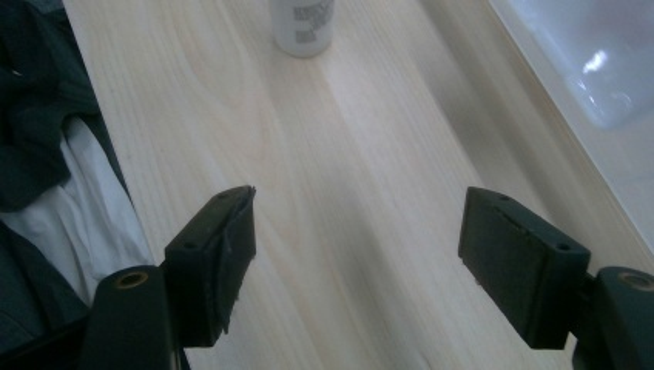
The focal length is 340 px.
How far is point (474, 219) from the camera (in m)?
0.094
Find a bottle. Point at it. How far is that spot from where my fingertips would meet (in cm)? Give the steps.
Where the fingertips would meet: pixel (352, 204), depth ≈ 11.2 cm
Bottle: pixel (303, 26), depth ≈ 16.0 cm
Ahead = object depth - fingertip depth = 16.0 - 11.2 = 4.8 cm
Right of the fingertips ≈ -2.0 cm
Down from the fingertips ≈ -8.2 cm
Distance = √(ahead² + right² + down²) = √(4.8² + (-2.0)² + (-8.2)²) = 9.7 cm
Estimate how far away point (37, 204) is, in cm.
21.6
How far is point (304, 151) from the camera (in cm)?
16.6
